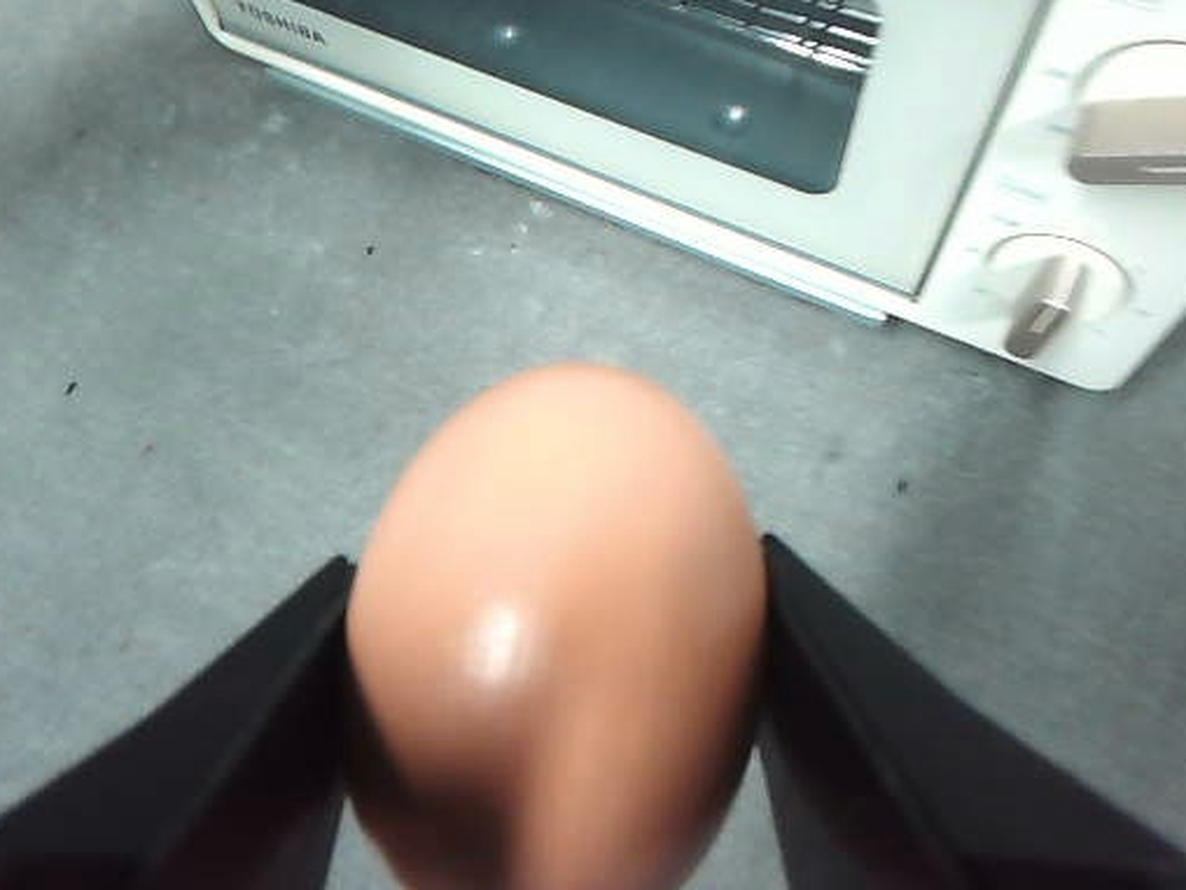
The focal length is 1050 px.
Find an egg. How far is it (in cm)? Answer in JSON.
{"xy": [559, 596], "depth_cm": 8.7}
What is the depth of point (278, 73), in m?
0.446
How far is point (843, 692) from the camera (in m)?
0.085
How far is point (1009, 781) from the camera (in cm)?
7.3
